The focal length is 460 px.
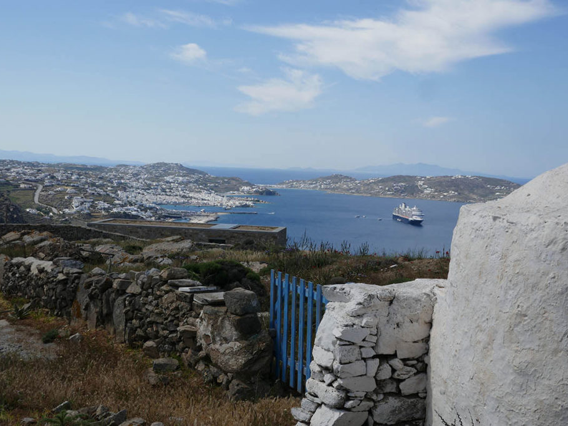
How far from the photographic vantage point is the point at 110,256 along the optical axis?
45.5 ft

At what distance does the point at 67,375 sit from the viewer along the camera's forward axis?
6.35 meters

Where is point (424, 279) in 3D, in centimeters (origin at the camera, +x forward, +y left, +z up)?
(475, -147, -70)

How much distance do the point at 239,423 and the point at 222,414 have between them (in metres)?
0.41

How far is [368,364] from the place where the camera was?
4.19 m

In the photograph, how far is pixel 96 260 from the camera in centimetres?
1342

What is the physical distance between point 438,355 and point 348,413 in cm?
99

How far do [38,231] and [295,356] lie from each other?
17.8 meters

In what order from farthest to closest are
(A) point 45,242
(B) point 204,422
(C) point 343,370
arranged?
(A) point 45,242
(B) point 204,422
(C) point 343,370

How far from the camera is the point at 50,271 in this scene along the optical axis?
1052cm

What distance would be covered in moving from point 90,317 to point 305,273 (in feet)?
15.7

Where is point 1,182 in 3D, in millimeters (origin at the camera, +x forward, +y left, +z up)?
(63324, 38513, 4159)

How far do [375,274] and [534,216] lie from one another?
26.3ft

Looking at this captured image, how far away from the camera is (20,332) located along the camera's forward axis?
29.1ft

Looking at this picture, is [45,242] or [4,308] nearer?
[4,308]

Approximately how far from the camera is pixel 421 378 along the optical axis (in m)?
4.23

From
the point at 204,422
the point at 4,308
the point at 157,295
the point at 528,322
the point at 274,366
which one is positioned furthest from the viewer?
the point at 4,308

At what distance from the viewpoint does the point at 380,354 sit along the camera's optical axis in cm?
425

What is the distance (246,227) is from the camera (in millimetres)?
23287

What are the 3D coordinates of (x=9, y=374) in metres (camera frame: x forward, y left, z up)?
(6.16, 3.65, -2.15)

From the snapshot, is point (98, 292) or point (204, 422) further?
point (98, 292)

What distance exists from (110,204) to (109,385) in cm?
6220
